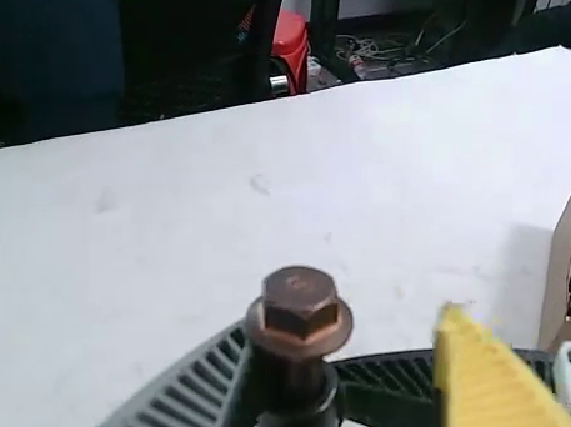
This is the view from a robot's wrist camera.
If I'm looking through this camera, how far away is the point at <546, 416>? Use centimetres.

8.4

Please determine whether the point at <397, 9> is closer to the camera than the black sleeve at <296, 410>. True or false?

False.

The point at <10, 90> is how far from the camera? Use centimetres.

55.7

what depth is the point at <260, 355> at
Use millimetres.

113

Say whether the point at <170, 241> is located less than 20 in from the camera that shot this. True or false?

True.

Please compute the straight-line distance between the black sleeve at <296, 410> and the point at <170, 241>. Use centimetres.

30.6

